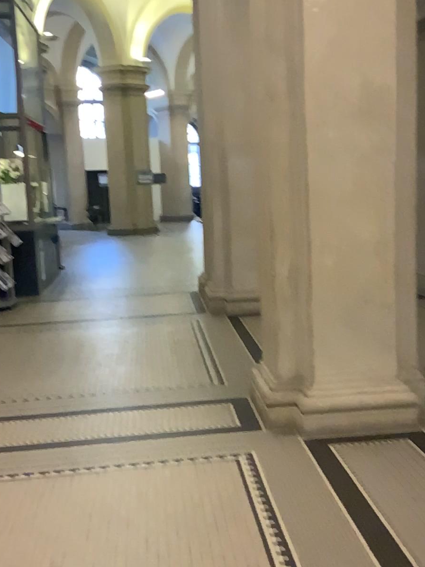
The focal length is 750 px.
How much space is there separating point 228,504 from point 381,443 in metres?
1.13

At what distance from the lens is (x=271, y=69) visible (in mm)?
4483

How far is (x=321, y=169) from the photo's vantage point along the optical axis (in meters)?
4.27

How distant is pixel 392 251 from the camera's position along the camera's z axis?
441cm

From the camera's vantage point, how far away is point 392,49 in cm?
426

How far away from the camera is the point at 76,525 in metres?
3.41

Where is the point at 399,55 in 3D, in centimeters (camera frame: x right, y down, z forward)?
(107, -131, 430)

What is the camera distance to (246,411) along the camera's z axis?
4883mm

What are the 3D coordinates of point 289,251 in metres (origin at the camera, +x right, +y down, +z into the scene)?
(0.46, -0.19, 4.54)

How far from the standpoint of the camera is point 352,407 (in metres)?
4.43

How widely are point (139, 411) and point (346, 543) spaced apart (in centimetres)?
215

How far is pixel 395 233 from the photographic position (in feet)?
14.5

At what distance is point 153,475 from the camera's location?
3.95 metres

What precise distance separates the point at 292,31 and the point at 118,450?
8.51ft

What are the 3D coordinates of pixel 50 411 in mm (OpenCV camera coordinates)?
(-1067, 845, 5009)
